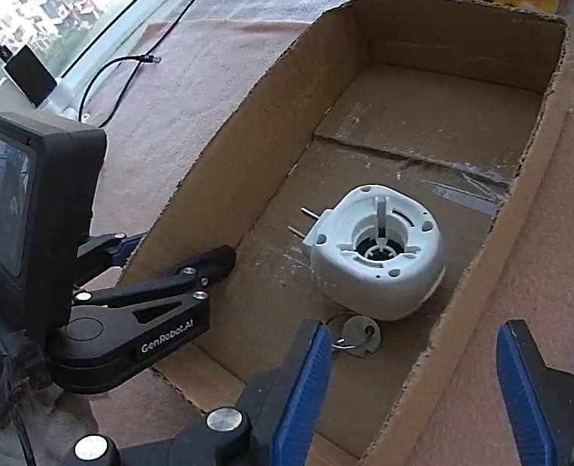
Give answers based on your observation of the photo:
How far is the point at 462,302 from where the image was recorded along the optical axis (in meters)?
0.17

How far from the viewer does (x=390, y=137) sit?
0.942 ft

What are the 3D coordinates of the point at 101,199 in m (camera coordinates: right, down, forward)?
(-0.177, -0.029, 0.413)

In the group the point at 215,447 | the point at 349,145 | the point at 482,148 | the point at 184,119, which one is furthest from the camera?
the point at 184,119

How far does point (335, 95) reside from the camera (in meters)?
0.33

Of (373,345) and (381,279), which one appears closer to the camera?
(381,279)

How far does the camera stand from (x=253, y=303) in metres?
0.28

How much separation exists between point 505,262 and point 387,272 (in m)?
0.08

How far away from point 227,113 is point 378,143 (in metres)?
0.15

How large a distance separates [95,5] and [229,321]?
51.3 centimetres

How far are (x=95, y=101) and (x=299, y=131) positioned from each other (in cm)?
34.0

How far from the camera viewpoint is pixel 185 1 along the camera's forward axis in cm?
57.4

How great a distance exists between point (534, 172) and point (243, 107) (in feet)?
0.57

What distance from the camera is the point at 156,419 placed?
0.899ft

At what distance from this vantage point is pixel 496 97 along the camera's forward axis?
0.27 m

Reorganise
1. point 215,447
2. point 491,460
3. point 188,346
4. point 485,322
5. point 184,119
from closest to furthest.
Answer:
point 215,447 → point 491,460 → point 485,322 → point 188,346 → point 184,119

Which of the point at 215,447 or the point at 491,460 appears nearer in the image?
the point at 215,447

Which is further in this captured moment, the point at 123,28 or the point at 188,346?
the point at 123,28

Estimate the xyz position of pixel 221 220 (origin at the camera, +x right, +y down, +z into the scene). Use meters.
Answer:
(-0.041, -0.007, 0.290)

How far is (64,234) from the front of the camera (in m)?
0.17

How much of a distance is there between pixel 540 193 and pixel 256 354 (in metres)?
0.18

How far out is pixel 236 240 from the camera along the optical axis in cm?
30.0

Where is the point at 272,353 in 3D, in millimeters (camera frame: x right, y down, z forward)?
(-10, 66, 253)
